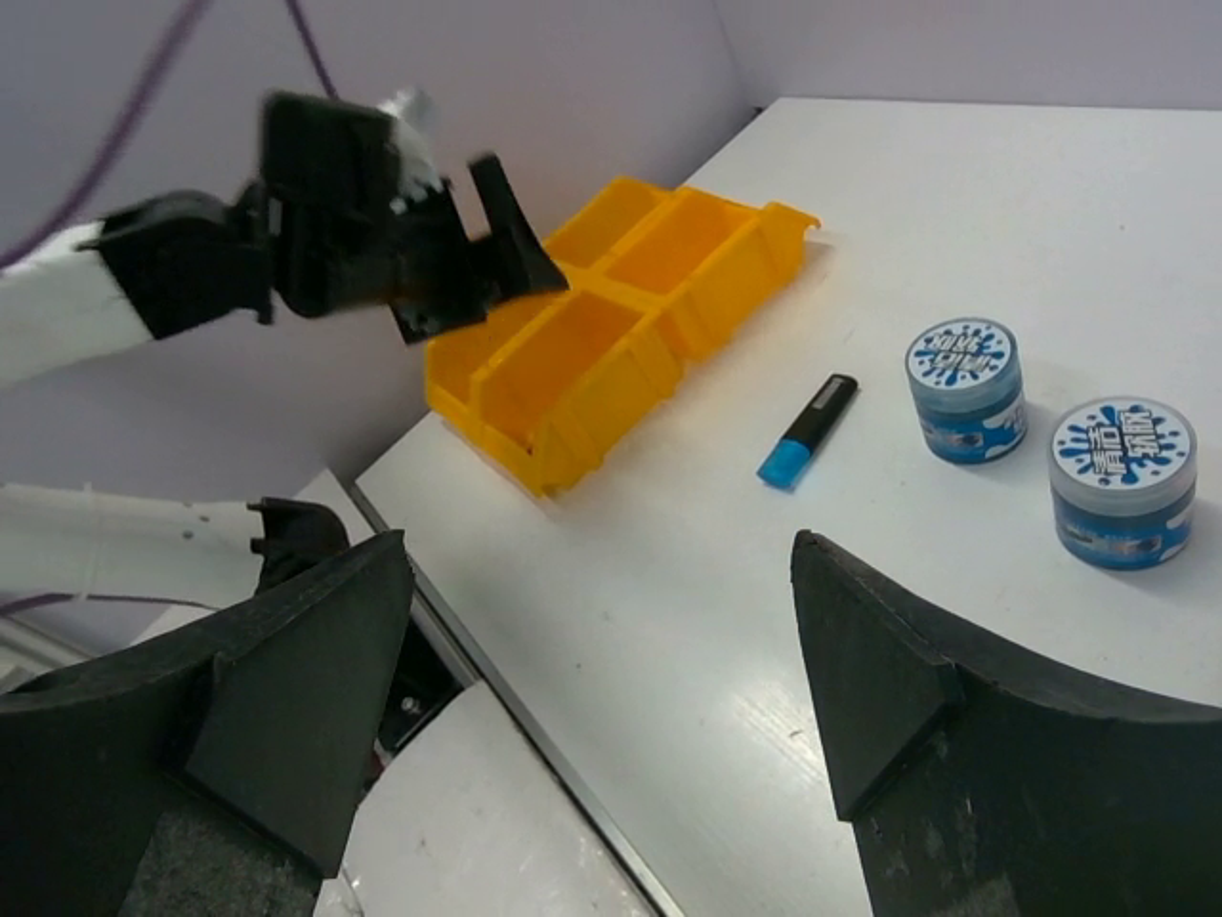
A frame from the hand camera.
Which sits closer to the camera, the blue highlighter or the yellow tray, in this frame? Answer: blue highlighter
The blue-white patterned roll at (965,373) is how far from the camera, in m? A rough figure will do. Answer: 0.44
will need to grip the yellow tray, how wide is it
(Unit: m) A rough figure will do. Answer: 0.34
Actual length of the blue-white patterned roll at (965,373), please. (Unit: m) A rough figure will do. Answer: 0.09
